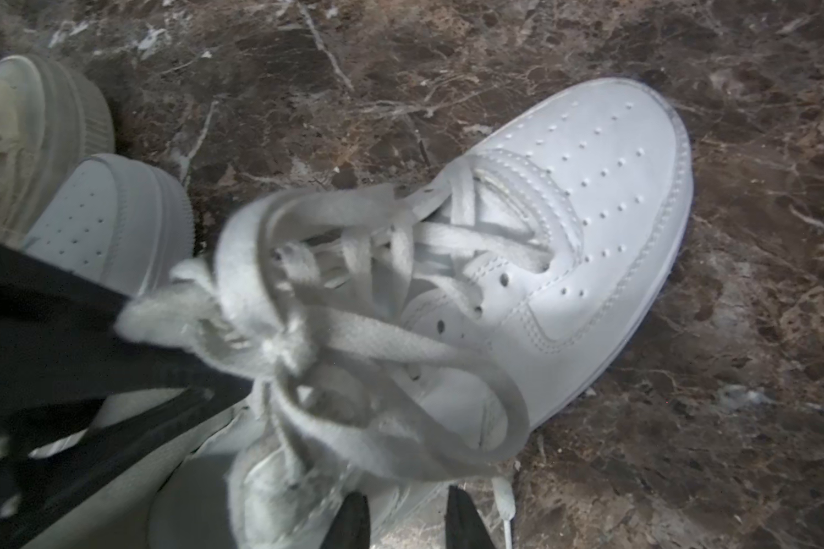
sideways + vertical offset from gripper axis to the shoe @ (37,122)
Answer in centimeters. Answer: The alignment correction needed for the shoe @ (37,122) in the gripper's own frame is 23.6 cm to the left and 7.6 cm up.
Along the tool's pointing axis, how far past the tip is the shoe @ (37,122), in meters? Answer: Depth-wise, along the approach, the shoe @ (37,122) lies in front of the fingers by 0.196 m.
